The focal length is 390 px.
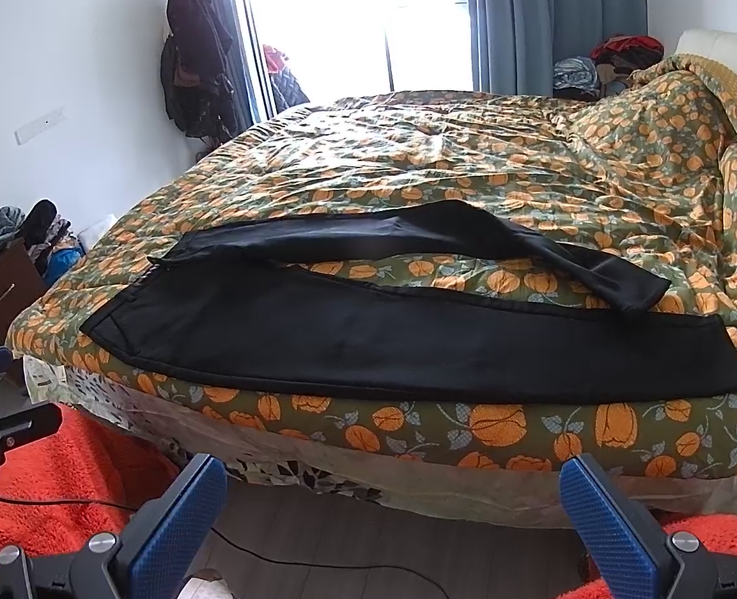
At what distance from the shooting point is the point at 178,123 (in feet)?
7.588

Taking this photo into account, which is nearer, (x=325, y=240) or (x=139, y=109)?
(x=325, y=240)

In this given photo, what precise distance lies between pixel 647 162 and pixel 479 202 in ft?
1.852

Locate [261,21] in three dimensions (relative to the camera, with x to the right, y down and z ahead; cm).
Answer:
(-85.0, -217.7, 238.2)

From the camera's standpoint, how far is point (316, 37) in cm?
246.6

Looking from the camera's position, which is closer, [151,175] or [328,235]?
[328,235]

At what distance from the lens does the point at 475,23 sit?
1799mm

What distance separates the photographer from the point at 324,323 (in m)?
0.465

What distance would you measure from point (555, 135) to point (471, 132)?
27.6 cm

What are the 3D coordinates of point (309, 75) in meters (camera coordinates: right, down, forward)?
(-0.487, -1.779, 2.703)

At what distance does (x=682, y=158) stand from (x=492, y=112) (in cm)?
77.9

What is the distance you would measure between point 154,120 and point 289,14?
1276 millimetres

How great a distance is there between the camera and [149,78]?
78.87 inches

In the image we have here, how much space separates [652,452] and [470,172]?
2.346 ft

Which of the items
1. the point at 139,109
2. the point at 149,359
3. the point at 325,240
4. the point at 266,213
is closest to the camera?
the point at 149,359

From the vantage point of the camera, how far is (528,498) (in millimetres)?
416

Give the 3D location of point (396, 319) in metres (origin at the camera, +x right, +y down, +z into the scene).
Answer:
(0.033, 0.023, 0.451)

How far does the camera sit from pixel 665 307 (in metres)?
0.413

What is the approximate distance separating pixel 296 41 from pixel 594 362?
3109 millimetres

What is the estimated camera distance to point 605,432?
0.315 metres

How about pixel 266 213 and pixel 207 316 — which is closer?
pixel 207 316

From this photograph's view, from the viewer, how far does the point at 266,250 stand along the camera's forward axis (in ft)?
2.024

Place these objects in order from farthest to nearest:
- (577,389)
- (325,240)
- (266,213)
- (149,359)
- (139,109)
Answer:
(139,109) > (266,213) > (325,240) > (149,359) > (577,389)
